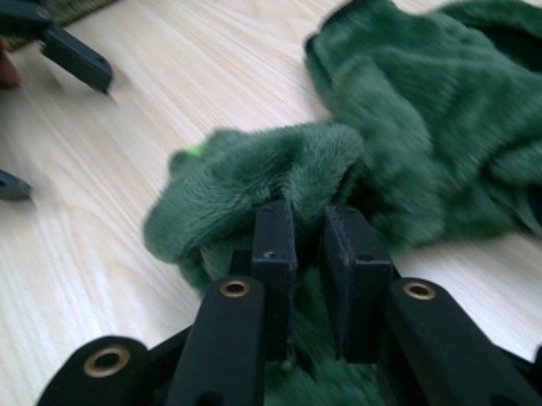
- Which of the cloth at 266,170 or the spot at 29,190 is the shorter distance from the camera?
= cloth at 266,170
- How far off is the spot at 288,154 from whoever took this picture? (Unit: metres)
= 0.103
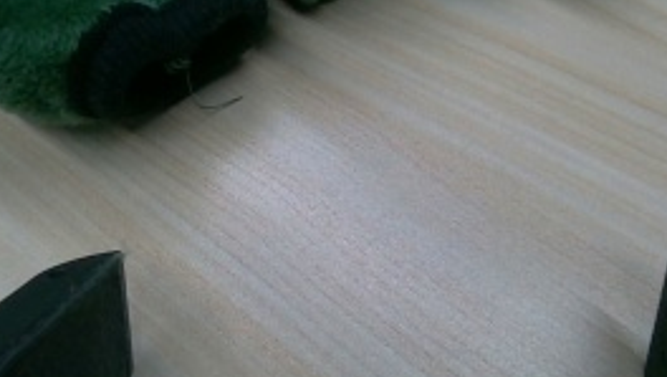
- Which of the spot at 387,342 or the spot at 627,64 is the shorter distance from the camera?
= spot at 387,342
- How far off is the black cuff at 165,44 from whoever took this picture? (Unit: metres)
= 0.112
